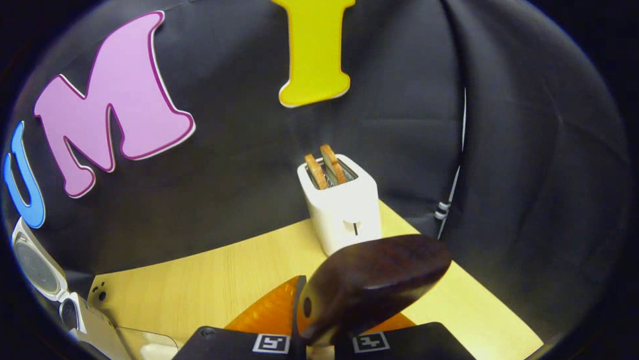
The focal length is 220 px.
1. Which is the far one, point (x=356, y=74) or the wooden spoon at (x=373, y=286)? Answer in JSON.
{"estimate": "point (x=356, y=74)"}
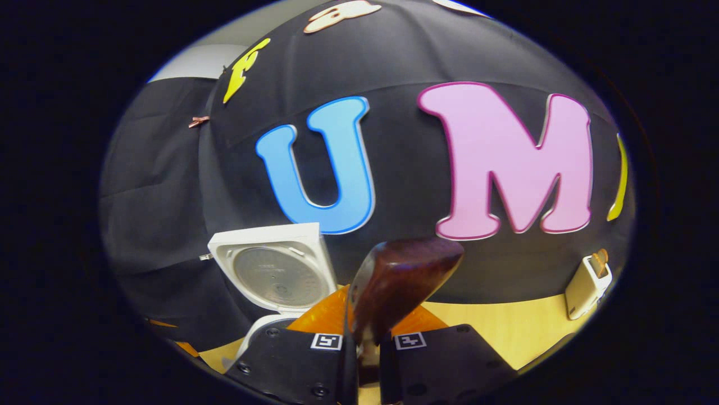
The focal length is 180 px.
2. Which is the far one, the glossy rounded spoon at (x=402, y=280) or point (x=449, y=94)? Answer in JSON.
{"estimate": "point (x=449, y=94)"}
